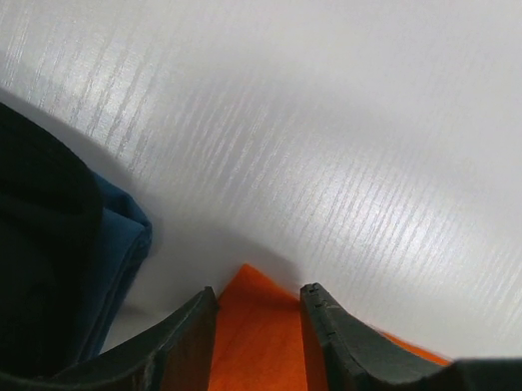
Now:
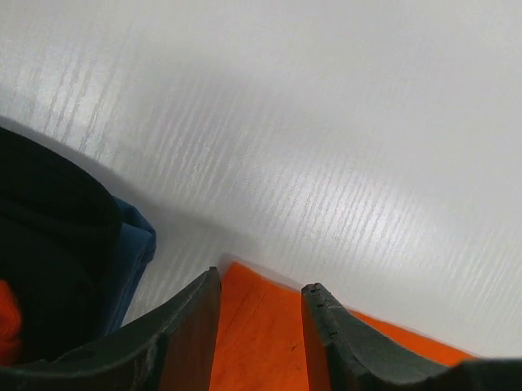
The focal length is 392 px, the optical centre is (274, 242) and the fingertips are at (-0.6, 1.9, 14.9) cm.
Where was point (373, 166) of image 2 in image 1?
[416, 162]
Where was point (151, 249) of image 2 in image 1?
[144, 244]
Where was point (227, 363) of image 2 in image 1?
[229, 381]
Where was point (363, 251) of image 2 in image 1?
[397, 263]
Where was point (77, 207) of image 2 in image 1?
[52, 188]
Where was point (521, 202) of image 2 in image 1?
out of view
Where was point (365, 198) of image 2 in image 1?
[404, 201]
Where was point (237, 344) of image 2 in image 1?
[242, 360]
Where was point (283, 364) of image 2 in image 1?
[295, 388]
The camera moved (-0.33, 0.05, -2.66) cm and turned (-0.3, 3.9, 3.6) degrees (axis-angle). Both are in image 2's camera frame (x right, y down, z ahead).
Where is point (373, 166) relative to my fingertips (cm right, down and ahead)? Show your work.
In image 1: (416, 162)
Lens distortion: small
Without the rotation = (416, 162) rotated by (0.3, -3.9, -3.6) degrees = (381, 154)
Disparity in y = 154 - 166 = -12 px
Pixels from centre = 154 - 242 = -88 px
Depth = (focal length * move down - pixels from centre * move ahead) / disparity = (392 * 0.05 - (-88) * (-2.66)) / (-12) = (19.6 - 234.08) / (-12) = -214.48 / (-12) = 17.9 cm
Right of the camera = (x - centre x) * depth / focal length = (373 - 274) * 17.9 / 392 = 4.5 cm
Down from the camera = (y - centre y) * depth / focal length = (166 - 242) * 17.9 / 392 = -3.5 cm
Offset = (right, down, depth) - fingertips = (4.5, -3.5, 17.9) - (-0.6, 1.9, 14.9) = (5.1, -5.4, 3.0) cm
Between the fingers? no
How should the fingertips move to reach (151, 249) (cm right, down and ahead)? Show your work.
In image 1: (144, 244)
Lens distortion: small
Without the rotation = (144, 244) rotated by (0.3, -3.9, -3.6) degrees = (114, 251)
Disparity in x = 114 - 151 = -37 px
Pixels from centre = 114 - 274 = -160 px
Depth = (focal length * move right - pixels from centre * move ahead) / disparity = (392 * (-0.33) - (-160) * (-2.66)) / (-37) = (-129.36 - 425.6) / (-37) = -554.96 / (-37) = 15.0 cm
Right of the camera = (x - centre x) * depth / focal length = (151 - 274) * 15.0 / 392 = -4.7 cm
Down from the camera = (y - centre y) * depth / focal length = (249 - 242) * 15.0 / 392 = 0.3 cm
Offset = (right, down, depth) - fingertips = (-4.7, 0.3, 15.0) - (-0.6, 1.9, 14.9) = (-4.1, -1.6, 0.1) cm
Between the fingers? maybe
